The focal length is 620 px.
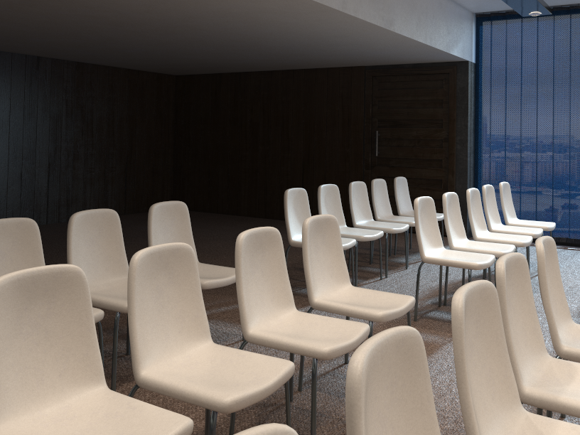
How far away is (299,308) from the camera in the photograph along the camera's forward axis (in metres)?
5.08

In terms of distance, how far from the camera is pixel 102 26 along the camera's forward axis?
20.6ft

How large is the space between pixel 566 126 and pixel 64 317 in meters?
7.44

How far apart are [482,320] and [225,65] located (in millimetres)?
8158

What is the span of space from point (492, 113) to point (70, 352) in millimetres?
7450

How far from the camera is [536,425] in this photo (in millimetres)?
2031

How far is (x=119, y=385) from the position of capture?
3517mm

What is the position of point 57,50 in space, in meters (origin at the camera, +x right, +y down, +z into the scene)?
(-3.13, -2.23, 8.16)

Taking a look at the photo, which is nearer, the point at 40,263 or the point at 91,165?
the point at 40,263

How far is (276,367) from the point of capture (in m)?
2.47

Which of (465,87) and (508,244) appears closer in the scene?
(508,244)

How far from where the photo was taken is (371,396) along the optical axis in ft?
4.62

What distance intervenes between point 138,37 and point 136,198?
4333mm

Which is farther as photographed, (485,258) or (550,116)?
(550,116)

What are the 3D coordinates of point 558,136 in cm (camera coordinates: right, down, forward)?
(352, -106, 806)

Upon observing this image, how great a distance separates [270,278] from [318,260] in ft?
1.76

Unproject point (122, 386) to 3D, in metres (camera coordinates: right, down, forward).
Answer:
(-0.89, 0.88, 3.51)

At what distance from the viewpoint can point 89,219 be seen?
3.66m

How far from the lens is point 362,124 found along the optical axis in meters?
9.31

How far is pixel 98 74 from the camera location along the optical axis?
32.2ft

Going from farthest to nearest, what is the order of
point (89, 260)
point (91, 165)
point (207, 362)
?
point (91, 165)
point (89, 260)
point (207, 362)

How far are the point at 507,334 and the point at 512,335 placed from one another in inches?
6.8

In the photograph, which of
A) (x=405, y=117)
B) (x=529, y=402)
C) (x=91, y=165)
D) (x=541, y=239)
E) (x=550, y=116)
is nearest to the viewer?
(x=529, y=402)
